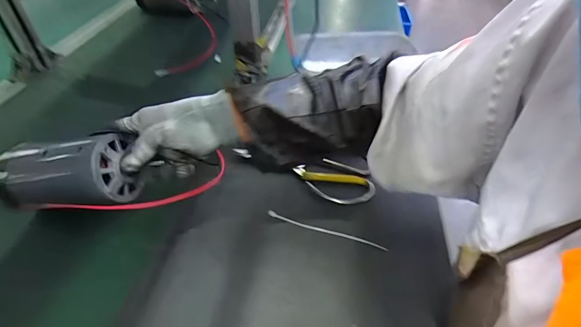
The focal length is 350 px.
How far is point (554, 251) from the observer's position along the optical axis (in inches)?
7.37

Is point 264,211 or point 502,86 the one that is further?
point 264,211

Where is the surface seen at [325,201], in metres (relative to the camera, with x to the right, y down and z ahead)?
(0.047, 0.050, 0.456)

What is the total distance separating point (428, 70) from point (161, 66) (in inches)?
30.94

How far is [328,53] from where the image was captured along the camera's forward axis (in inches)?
27.68

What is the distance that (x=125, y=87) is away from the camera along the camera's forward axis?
70.5 cm

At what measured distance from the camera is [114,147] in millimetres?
403

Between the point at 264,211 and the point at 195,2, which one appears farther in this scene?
the point at 195,2

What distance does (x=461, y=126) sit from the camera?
24.7cm

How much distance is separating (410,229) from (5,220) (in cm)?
49.2

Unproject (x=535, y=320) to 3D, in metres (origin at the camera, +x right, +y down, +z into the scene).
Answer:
(0.140, 0.089, 0.193)

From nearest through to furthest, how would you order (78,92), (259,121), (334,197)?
(259,121)
(334,197)
(78,92)

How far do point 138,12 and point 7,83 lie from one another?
394mm

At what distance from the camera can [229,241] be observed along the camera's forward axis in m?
0.42

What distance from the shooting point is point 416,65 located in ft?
1.13

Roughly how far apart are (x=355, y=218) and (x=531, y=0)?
0.29 m

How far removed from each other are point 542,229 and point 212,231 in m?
0.34

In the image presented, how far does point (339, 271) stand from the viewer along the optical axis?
0.39m

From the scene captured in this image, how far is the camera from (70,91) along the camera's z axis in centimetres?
67.4

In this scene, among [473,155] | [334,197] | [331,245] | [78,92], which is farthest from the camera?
[78,92]

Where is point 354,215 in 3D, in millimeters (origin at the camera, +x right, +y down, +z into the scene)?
(82, 67, 440)

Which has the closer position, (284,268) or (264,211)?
(284,268)

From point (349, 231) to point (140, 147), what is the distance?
258mm
